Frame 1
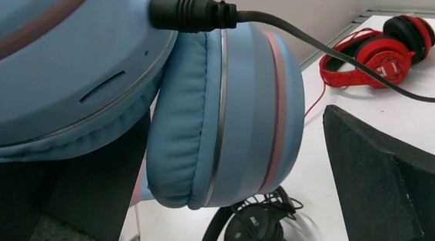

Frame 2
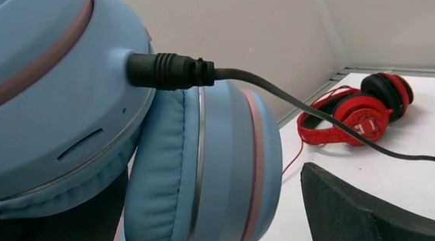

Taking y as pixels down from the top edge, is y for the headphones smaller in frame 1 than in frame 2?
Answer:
yes
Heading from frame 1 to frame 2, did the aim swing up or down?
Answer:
up
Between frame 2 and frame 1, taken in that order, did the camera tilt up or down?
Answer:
down
